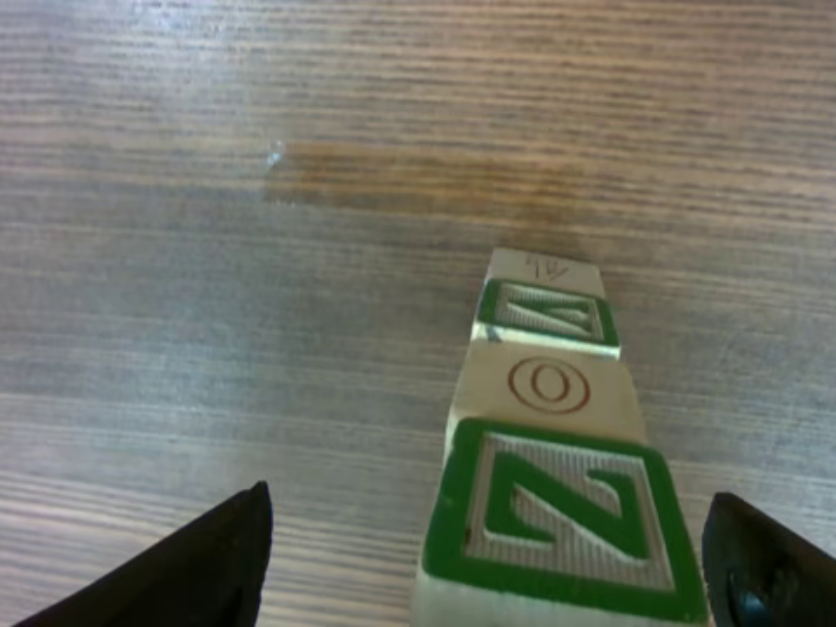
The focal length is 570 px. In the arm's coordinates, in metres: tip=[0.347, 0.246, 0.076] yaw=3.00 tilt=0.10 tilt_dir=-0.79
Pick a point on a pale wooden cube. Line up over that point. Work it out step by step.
Pale wooden cube: pixel (521, 267)
Spot straight below the gripper: (512, 323)
Error right in the picture ≈ 0.003 m
Error up in the picture ≈ 0.024 m
Picture right, in the arm's axes = (cos(yaw), sin(yaw)) = (cos(3.00), sin(3.00)) = (-0.990, 0.141)
Picture up, in the arm's axes = (-sin(yaw), cos(yaw)) = (-0.141, -0.990)
Move = error right × picture right + error up × picture up = 0.003 × (-0.990, 0.141) + 0.024 × (-0.141, -0.990) = (-0.006, -0.023) m
Target = tip + move = (0.347, 0.246) + (-0.006, -0.023) = (0.341, 0.223) m
Distance to move = √((-0.006)² + (-0.023)²) = 0.024 m
Lined up to begin with (within 0.02 m)? 0.024 ≥ 0.02, so no
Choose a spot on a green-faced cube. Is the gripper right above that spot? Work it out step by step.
Green-faced cube: pixel (556, 549)
Spot straight below the gripper: (512, 323)
Error right in the picture ≈ 0.009 m
Error up in the picture ≈ 0.020 m, after correcting for the viewing angle (in raw pixels, the point is below the landing spot)
Picture right, in the arm's axes = (cos(yaw), sin(yaw)) = (cos(3.00), sin(3.00)) = (-0.990, 0.141)
Picture up, in the arm's axes = (-sin(yaw), cos(yaw)) = (-0.141, -0.990)
Move = error right × picture right + error up × picture up = 0.009 × (-0.990, 0.141) + 0.020 × (-0.141, -0.990) = (-0.012, -0.019) m
Target = tip + move = (0.347, 0.246) + (-0.012, -0.019) = (0.335, 0.227) m
Distance to move = √((-0.012)² + (-0.019)²) = 0.022 m
Lined up (within 0.02 m)? 0.022 ≥ 0.02, so no
